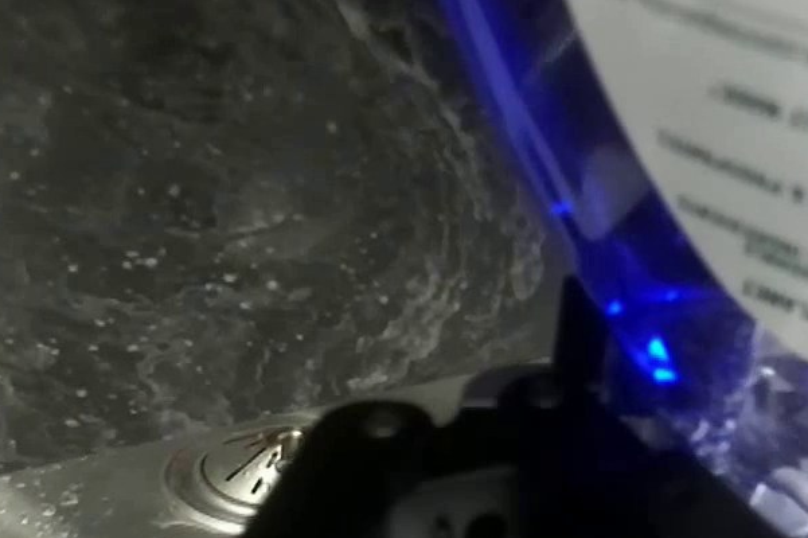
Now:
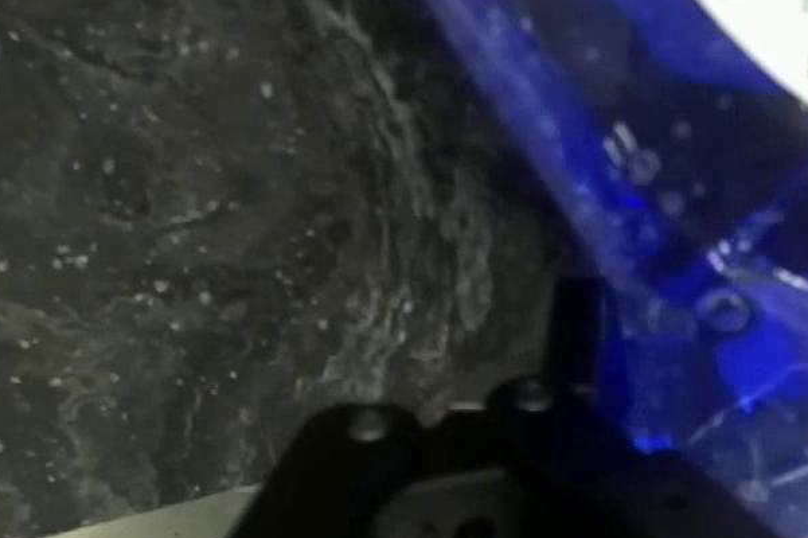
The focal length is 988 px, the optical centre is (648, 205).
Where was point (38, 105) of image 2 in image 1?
[98, 144]
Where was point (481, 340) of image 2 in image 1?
[530, 306]
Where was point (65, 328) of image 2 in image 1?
[138, 310]
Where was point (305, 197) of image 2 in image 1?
[370, 208]
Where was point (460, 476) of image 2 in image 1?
on the gripper
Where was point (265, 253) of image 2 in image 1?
[330, 251]
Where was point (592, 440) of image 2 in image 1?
on the gripper
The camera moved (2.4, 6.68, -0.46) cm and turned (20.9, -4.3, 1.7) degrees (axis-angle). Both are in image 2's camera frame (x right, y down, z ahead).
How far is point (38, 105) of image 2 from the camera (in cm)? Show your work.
Same point in image 1: (98, 144)
Lens distortion: small
Without the rotation = (98, 144) rotated by (-20.9, 4.3, -1.7) degrees = (172, 525)
Disparity in y = 525 - 105 = 420 px
Pixels from centre = 525 - 205 = 320 px
Depth = (focal length · move down - pixels from centre · move ahead) / disparity = (988 · 6.68 - 320 · (-0.46)) / 420 = (6599.84 - (-147.2)) / 420 = 6747.04 / 420 = 16.1 cm
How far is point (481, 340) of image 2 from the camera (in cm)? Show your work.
Same point in image 1: (530, 306)
Lens distortion: small
Without the rotation = (530, 306) rotated by (-20.9, 4.3, -1.7) degrees = (606, 704)
Disparity in y = 704 - 340 = 364 px
Pixels from centre = 704 - 205 = 499 px
Depth = (focal length · move down - pixels from centre · move ahead) / disparity = (988 · 6.68 - 499 · (-0.46)) / 364 = (6599.84 - (-229.54)) / 364 = 6829.38 / 364 = 18.8 cm
